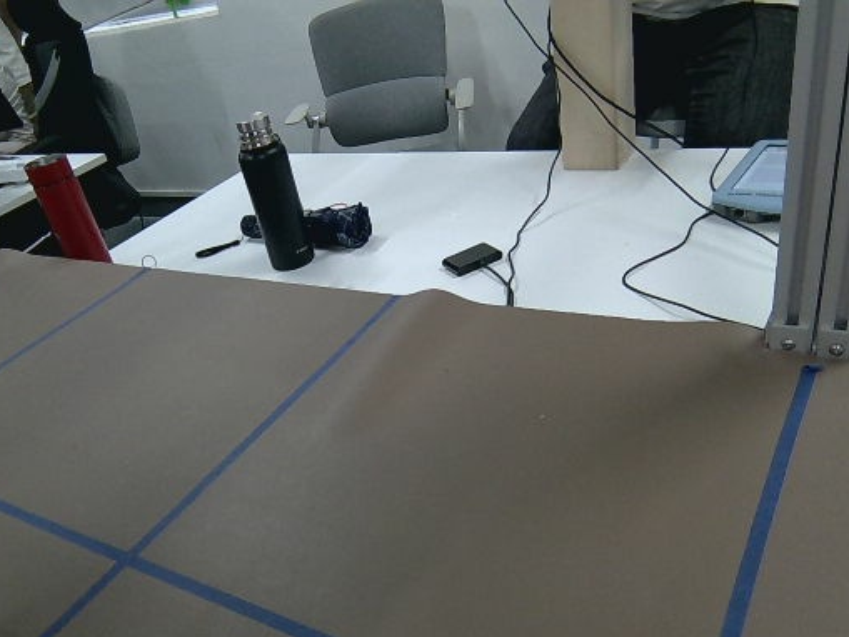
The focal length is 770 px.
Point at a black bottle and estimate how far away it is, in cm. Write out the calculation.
Position in the image: (266, 159)
Edge pixels: (251, 121), (298, 267)
Size in the image = √((298 - 251)² + (267 - 121)²) = 153 px
Physical size ≈ 22.1 cm
Distance from the camera = focal length × physical size / size in the image = 770 × 22.1 / 153 = 111.2 cm
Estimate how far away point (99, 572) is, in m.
0.568
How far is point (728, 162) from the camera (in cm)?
117.7
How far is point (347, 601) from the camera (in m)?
0.496
